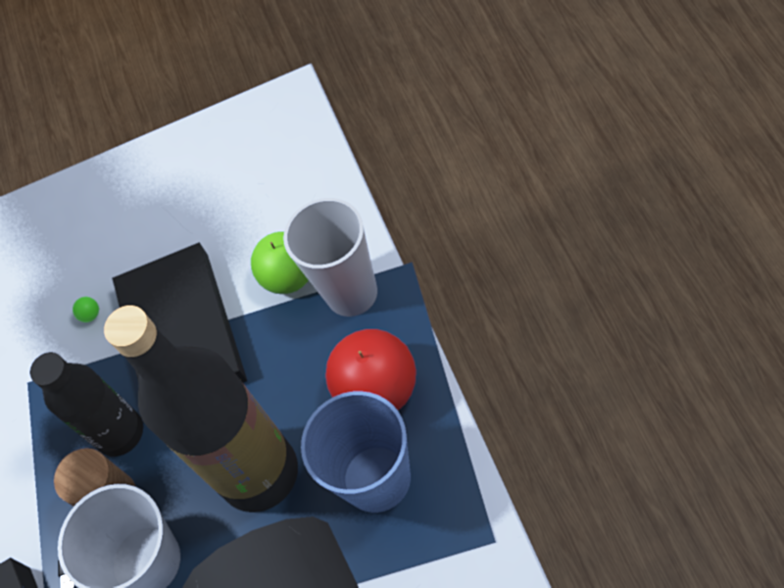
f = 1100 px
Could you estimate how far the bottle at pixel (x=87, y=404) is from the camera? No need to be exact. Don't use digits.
Ninety-four centimetres.
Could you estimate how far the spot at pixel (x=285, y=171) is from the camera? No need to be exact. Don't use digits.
One hundred fifteen centimetres.
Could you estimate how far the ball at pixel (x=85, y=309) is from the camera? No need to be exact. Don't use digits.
One hundred nine centimetres.
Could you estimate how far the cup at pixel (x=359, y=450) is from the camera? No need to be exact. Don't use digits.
Ninety-eight centimetres.
